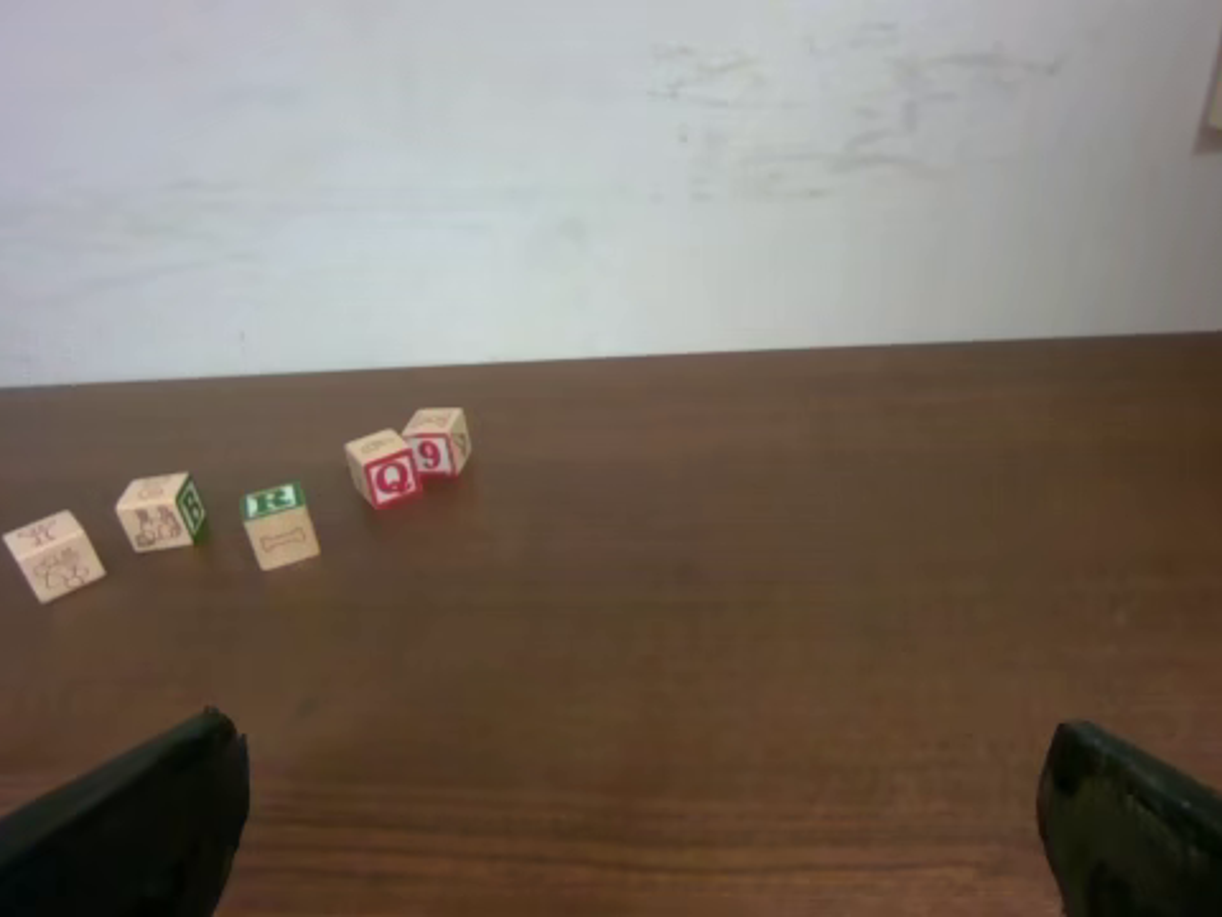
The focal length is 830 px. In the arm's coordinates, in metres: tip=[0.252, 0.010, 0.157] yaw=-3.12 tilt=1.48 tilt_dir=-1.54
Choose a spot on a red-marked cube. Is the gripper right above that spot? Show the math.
Red-marked cube: pixel (378, 454)
Spot straight below the gripper: below the picture
Gap right in the picture ≈ -0.158 m
Gap up in the picture ≈ 0.332 m
Picture right, in the arm's axes = (cos(yaw), sin(yaw)) = (cos(-3.12), sin(-3.12)) = (-1.000, -0.022)
Picture up, in the arm's axes = (-sin(yaw), cos(yaw)) = (0.022, -1.000)
Move = gap right · picture right + gap up · picture up = -0.158 · (-1.000, -0.022) + 0.332 · (0.022, -1.000) = (0.165, -0.329) m
Target = tip + move = (0.252, 0.010) + (0.165, -0.329) = (0.417, -0.319) m
Length of the move = √(0.165² + (-0.329)²) = 0.368 m
Lined up (within 0.02 m)? 0.368 ≥ 0.02, so no
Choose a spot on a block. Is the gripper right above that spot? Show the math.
Block: pixel (49, 546)
Spot straight below the gripper: below the picture
Gap right in the picture ≈ -0.303 m
Gap up in the picture ≈ 0.262 m
Picture right, in the arm's axes = (cos(yaw), sin(yaw)) = (cos(-3.12), sin(-3.12)) = (-1.000, -0.022)
Picture up, in the arm's axes = (-sin(yaw), cos(yaw)) = (0.022, -1.000)
Move = gap right · picture right + gap up · picture up = -0.303 · (-1.000, -0.022) + 0.262 · (0.022, -1.000) = (0.309, -0.255) m
Target = tip + move = (0.252, 0.010) + (0.309, -0.255) = (0.561, -0.245) m
Length of the move = √(0.309² + (-0.255)²) = 0.401 m
Lined up (within 0.02 m)? 0.401 ≥ 0.02, so no
